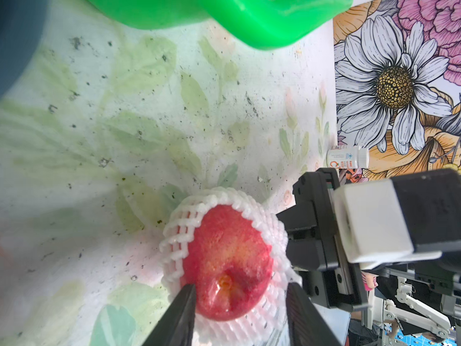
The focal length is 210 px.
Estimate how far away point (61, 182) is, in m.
0.102
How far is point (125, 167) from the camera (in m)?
0.126
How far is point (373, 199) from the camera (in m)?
0.090
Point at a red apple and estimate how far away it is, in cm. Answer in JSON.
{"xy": [228, 261], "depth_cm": 10.5}
